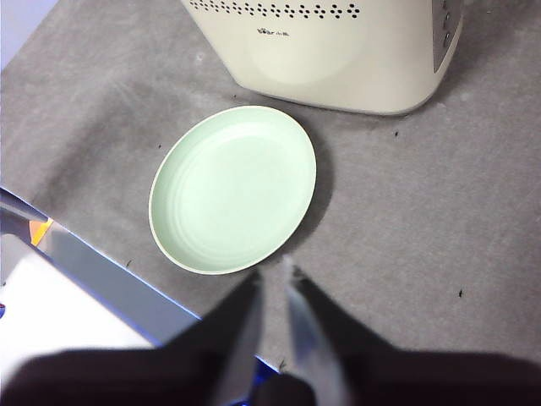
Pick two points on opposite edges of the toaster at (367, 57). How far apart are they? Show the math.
Real span ~ 23.6 cm
Opposite edges: (220, 57), (450, 57)
Span in the image = 450 - 220 = 230 px
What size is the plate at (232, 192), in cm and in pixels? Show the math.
Real span ~ 19.8 cm
Opposite edges: (167, 256), (298, 124)
Span in the image = sqrt((298 - 167)**2 + (256 - 124)**2) = 186 px
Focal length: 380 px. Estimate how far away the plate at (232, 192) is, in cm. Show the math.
Depth = focal length * real span / span in the image = 380 * 19.8 / 186 = 40.5 cm
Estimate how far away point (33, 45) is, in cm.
74.9
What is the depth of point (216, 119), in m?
0.462
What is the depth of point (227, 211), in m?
0.421
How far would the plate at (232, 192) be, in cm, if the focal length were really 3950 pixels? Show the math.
Depth = focal length * real span / span in the image = 3950 * 19.8 / 186 = 420.5 cm
